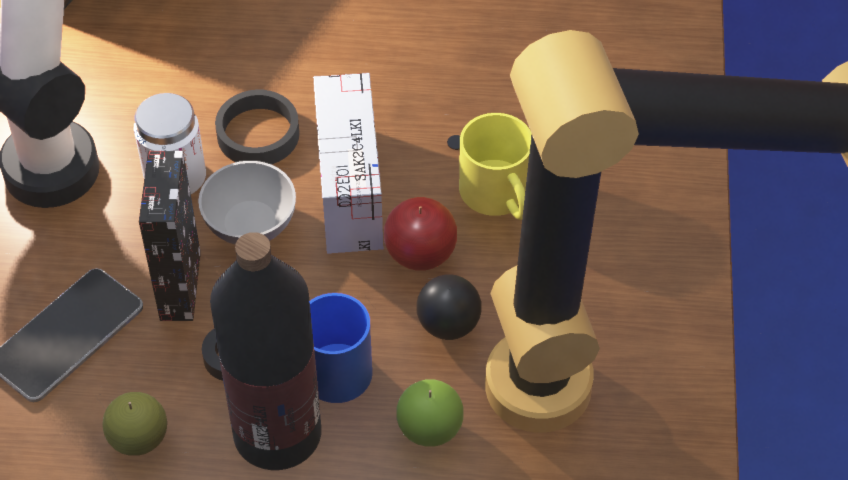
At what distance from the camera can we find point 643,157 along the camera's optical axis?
2003mm

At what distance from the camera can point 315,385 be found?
5.617 ft

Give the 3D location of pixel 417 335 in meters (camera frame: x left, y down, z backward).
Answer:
(0.007, 0.098, -1.864)

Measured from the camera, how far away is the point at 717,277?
75.05 inches

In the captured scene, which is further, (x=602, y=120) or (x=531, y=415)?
(x=531, y=415)

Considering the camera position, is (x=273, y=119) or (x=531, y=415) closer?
(x=531, y=415)

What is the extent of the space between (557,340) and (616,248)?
11.01 inches

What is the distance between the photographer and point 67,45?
210.5cm

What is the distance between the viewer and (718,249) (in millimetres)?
1928

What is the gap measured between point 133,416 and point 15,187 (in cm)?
34.3

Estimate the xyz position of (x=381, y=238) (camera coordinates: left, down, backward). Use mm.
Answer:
(45, -2, -1912)

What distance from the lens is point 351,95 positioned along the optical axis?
192.9 cm

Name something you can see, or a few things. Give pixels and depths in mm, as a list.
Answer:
- ball (449, 307): 1811 mm

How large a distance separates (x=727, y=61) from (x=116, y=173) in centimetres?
129.9

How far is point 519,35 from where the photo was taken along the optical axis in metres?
2.113

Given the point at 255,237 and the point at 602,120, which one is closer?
the point at 602,120

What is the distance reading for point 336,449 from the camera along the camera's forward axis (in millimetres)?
1784

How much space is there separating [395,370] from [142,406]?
26.1 cm
